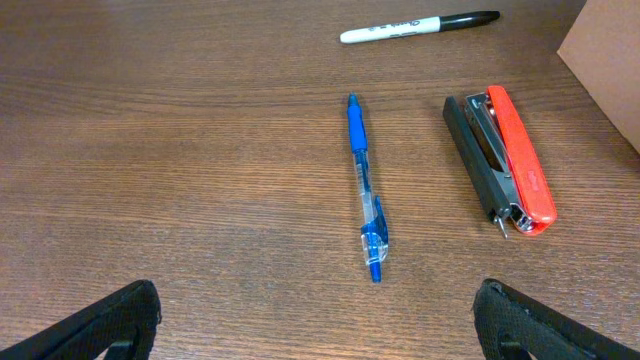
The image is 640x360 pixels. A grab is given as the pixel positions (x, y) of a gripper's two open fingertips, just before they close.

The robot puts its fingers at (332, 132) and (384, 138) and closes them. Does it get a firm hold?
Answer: Yes

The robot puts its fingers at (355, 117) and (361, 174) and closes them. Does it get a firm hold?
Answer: No

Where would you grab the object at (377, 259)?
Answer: [[341, 179], [388, 174]]

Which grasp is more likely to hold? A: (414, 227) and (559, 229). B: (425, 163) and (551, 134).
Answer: B

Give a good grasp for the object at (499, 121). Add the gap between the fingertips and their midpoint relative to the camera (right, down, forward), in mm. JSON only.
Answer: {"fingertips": [[446, 166], [539, 155]], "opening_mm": 59, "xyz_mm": [112, -13, 211]}

